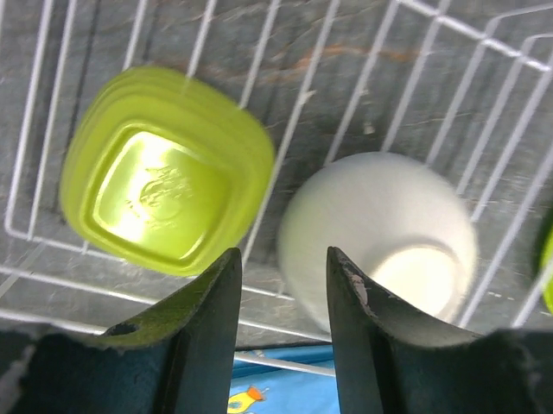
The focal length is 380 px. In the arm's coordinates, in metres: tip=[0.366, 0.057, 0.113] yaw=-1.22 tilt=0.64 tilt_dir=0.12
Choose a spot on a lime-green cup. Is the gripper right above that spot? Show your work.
Lime-green cup: at (165, 169)
Going straight down, the gripper lands at: (257, 196)
Error right in the image ≈ -0.046 m
Error up in the image ≈ 0.032 m
Image right, in the arm's axes = (cos(yaw), sin(yaw)) = (cos(-1.22), sin(-1.22)) = (0.344, -0.939)
Image up, in the arm's axes = (-sin(yaw), cos(yaw)) = (0.939, 0.344)
Move = error right × image right + error up × image up = -0.046 × (0.344, -0.939) + 0.032 × (0.939, 0.344) = (0.014, 0.054) m
New position = tip + move = (0.366, 0.057) + (0.014, 0.054) = (0.380, 0.111) m
Length of the move = √(0.014² + 0.054²) = 0.056 m
Lined up (within 0.02 m)? 0.056 ≥ 0.02, so no
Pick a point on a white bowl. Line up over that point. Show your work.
White bowl: at (378, 228)
Going straight down, the gripper lands at: (257, 196)
Error right in the image ≈ 0.051 m
Error up in the image ≈ -0.001 m
Image right, in the arm's axes = (cos(yaw), sin(yaw)) = (cos(-1.22), sin(-1.22)) = (0.344, -0.939)
Image up, in the arm's axes = (-sin(yaw), cos(yaw)) = (0.939, 0.344)
Move = error right × image right + error up × image up = 0.051 × (0.344, -0.939) + (-0.001) × (0.939, 0.344) = (0.017, -0.048) m
New position = tip + move = (0.366, 0.057) + (0.017, -0.048) = (0.383, 0.009) m
Length of the move = √(0.017² + (-0.048)²) = 0.051 m
Lined up to begin with (within 0.02 m)? 0.051 ≥ 0.02, so no
